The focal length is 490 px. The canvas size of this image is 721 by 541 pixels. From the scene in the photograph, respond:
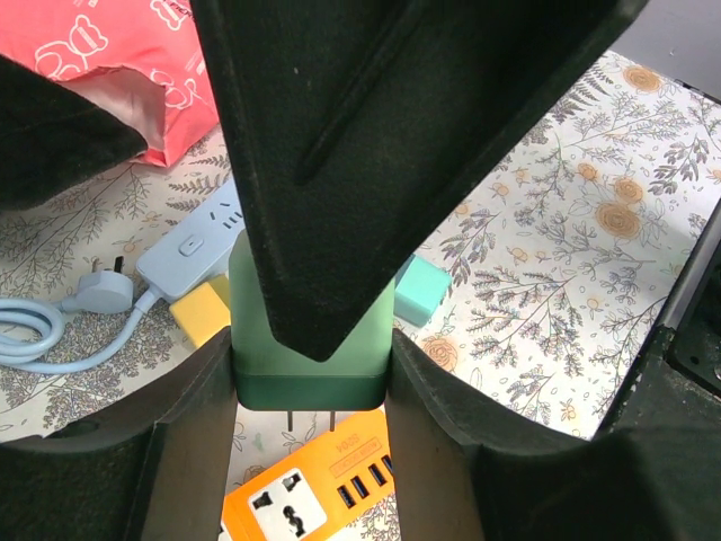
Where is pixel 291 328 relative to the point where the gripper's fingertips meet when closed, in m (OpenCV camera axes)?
(0.001, -0.009, -0.057)

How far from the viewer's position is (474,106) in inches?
3.10

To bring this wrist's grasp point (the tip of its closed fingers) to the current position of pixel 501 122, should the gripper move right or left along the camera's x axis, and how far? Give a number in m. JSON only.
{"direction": "right", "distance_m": 0.036}

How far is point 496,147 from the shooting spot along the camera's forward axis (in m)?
0.075

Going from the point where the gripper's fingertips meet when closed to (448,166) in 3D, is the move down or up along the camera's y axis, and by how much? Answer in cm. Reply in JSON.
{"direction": "up", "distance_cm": 3.7}

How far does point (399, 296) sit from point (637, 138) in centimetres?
33.4

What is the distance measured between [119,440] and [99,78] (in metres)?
0.398

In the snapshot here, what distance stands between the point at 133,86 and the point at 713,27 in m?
0.623

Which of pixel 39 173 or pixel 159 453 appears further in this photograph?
pixel 39 173

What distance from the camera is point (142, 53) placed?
384mm

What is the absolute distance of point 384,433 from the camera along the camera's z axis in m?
0.293

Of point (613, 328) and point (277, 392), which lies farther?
point (613, 328)

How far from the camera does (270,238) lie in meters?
0.084

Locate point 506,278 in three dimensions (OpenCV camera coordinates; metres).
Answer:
(0.116, 0.007, 0.401)

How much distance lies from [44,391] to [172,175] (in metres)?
0.198

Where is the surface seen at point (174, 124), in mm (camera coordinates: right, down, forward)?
(-152, -118, 382)

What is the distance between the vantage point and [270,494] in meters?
0.267

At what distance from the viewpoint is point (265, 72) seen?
0.242 feet

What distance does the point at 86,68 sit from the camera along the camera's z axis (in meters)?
0.378

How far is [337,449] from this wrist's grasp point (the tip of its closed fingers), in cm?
16.0

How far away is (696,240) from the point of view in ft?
1.475

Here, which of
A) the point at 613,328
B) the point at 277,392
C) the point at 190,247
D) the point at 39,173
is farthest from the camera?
the point at 613,328

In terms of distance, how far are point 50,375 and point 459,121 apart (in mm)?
333

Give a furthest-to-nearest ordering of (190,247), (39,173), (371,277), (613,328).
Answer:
1. (613,328)
2. (190,247)
3. (39,173)
4. (371,277)

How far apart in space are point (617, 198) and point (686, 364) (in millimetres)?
161

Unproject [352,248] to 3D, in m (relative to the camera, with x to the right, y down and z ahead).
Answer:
(-0.002, -0.004, 0.087)

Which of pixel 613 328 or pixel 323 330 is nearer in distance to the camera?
pixel 323 330
